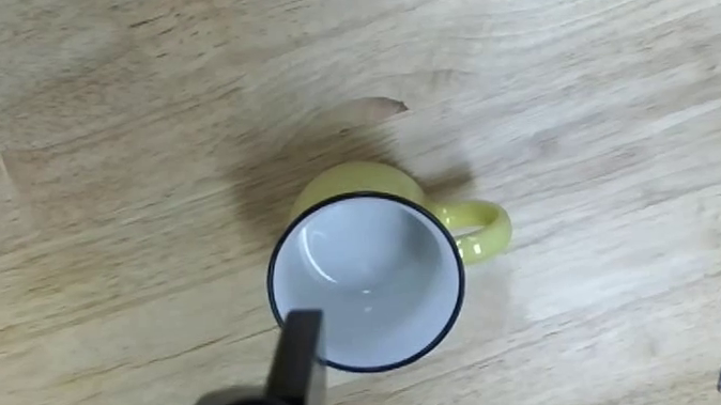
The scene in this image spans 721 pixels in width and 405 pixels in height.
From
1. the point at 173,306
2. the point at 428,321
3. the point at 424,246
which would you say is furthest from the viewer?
the point at 173,306

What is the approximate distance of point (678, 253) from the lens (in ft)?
1.551

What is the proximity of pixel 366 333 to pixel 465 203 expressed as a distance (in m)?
0.090

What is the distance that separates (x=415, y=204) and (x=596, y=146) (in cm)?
14.3

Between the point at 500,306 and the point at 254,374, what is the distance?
16.0cm

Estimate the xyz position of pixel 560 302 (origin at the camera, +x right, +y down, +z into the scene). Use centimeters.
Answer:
(12.4, 6.3, 48.1)

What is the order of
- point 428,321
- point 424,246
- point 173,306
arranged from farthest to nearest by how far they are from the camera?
point 173,306, point 424,246, point 428,321

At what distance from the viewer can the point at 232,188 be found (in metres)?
0.453

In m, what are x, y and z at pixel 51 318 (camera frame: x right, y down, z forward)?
(-0.184, 0.070, 0.475)

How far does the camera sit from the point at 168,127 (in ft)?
1.451

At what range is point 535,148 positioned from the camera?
450mm

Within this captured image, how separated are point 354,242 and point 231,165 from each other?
3.24 inches

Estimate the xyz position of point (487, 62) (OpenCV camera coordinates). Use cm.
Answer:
(7.0, -7.7, 43.5)

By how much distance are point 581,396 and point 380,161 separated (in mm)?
208

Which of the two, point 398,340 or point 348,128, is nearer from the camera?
point 398,340

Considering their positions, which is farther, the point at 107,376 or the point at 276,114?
the point at 107,376

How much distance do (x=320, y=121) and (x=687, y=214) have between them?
22.6 cm

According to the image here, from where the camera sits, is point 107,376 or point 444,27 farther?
point 107,376

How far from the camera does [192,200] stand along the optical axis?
0.455m

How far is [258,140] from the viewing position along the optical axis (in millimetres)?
445

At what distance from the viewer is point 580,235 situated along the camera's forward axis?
467mm

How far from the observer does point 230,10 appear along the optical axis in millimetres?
425

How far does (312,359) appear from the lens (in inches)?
5.33
